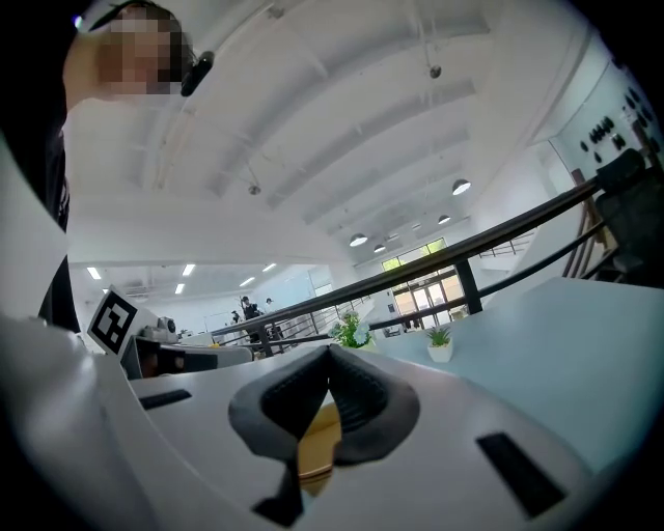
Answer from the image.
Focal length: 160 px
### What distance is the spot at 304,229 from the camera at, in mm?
Looks like 4736 mm.

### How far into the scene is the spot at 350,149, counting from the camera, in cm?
It's roughly 269.2 cm from the lens.

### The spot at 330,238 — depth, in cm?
566.0 cm, roughly.

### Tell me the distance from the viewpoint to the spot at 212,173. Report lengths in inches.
I'd estimate 81.4 in.

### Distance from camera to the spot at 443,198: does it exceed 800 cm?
No

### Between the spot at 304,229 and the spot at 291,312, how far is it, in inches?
They're about 161.1 in apart.

